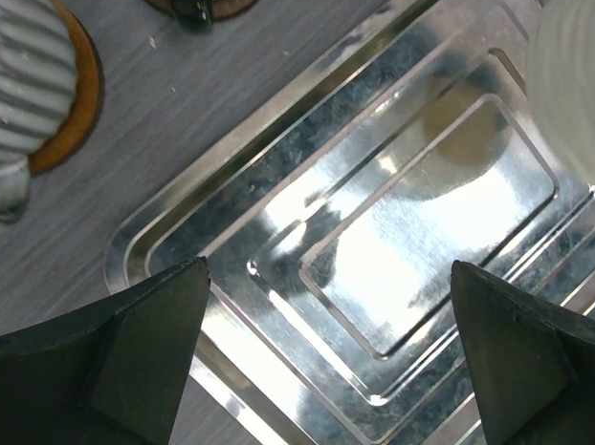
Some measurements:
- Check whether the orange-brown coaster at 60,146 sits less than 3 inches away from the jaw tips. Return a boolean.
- false
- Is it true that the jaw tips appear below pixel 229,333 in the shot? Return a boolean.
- false
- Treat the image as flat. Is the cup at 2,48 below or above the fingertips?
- above
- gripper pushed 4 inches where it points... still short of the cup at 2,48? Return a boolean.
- false
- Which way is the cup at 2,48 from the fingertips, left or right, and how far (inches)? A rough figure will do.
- 5 inches left
